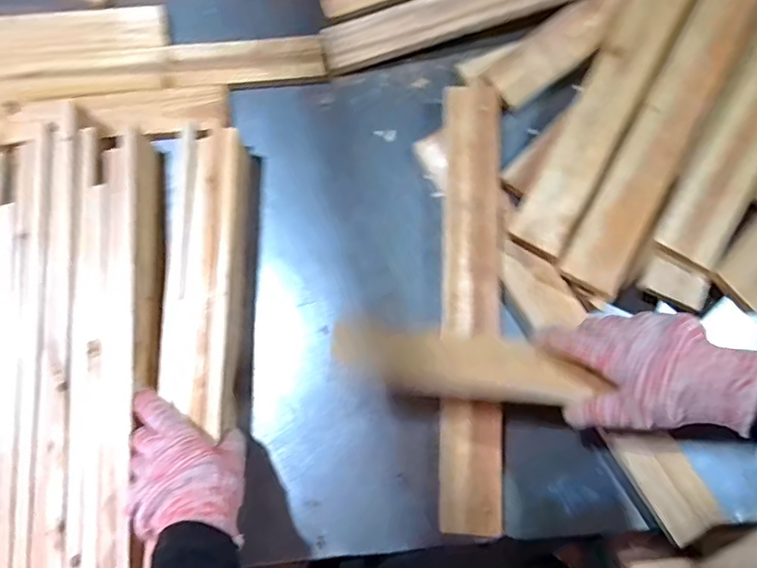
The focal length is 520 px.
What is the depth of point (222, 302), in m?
0.538
